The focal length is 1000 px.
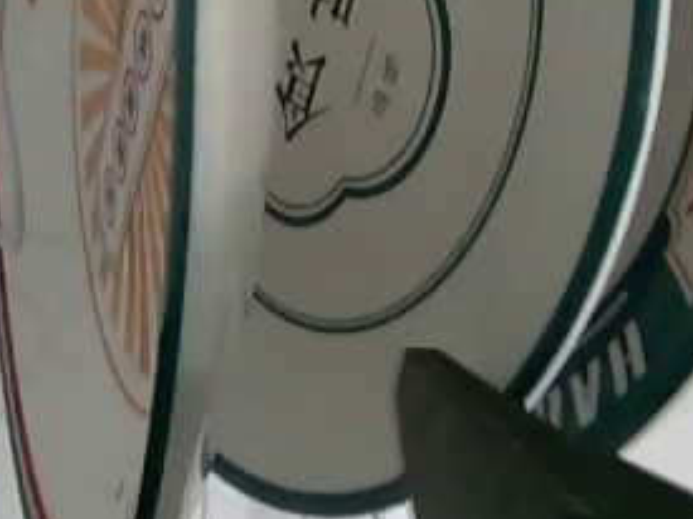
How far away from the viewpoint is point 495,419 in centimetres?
11.4

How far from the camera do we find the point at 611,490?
0.095m

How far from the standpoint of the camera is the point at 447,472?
0.403 ft

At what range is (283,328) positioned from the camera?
20.6 centimetres

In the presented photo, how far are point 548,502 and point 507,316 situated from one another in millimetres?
71

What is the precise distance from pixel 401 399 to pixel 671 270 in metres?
0.045

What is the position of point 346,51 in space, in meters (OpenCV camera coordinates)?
(0.000, -0.041, 0.197)

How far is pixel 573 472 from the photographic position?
99 millimetres

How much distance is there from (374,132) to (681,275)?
63 millimetres

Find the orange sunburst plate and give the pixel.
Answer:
[97,112]

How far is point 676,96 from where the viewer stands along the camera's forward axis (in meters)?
0.155

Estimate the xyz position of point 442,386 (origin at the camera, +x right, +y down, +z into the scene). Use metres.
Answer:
(0.011, 0.016, 0.128)

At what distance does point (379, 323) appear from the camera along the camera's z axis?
0.615 feet

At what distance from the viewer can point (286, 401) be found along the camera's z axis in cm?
20.1
